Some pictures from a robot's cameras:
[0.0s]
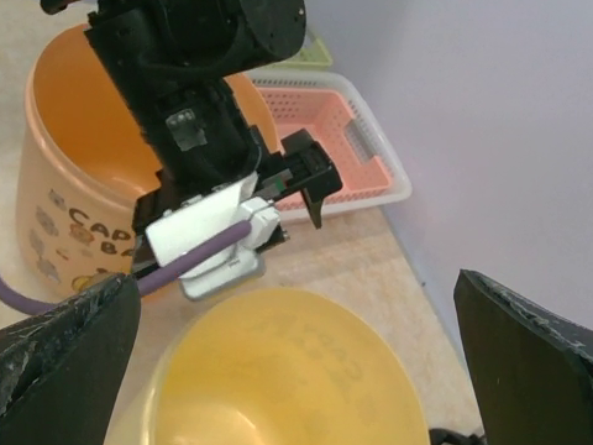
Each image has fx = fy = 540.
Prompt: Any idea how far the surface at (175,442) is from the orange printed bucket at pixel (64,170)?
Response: Approximately 12.9 in.

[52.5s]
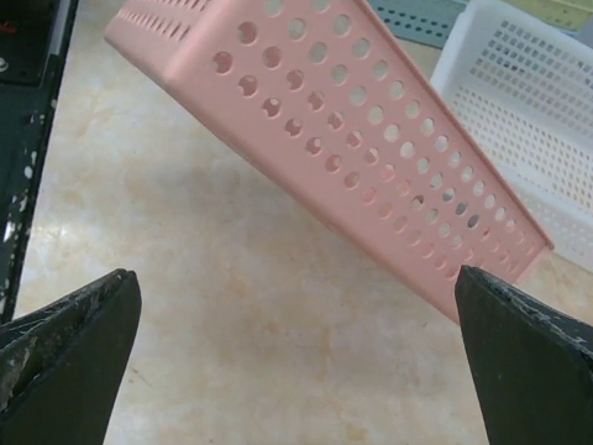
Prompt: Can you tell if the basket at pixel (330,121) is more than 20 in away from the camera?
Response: nope

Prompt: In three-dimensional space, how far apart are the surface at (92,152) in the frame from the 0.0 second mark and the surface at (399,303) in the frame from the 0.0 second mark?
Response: 20.3 in or so.

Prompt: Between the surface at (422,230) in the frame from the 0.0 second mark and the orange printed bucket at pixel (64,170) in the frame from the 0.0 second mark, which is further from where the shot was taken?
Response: The surface at (422,230) in the frame from the 0.0 second mark, it's more distant.

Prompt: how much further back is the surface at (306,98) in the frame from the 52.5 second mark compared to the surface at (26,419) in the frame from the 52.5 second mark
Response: Roughly 5.5 in farther from the camera.

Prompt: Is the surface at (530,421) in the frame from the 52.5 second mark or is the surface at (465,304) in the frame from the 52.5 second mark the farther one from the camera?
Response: Probably the surface at (465,304) in the frame from the 52.5 second mark.

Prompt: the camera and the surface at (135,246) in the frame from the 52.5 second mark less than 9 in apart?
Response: nope

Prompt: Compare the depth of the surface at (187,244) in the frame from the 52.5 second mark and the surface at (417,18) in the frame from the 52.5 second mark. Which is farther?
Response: The more distant is the surface at (417,18) in the frame from the 52.5 second mark.

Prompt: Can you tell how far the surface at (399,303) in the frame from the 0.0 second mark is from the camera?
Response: About 34.1 in from the camera.

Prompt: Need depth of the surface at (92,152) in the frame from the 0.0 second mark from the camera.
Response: That's 25.4 in.

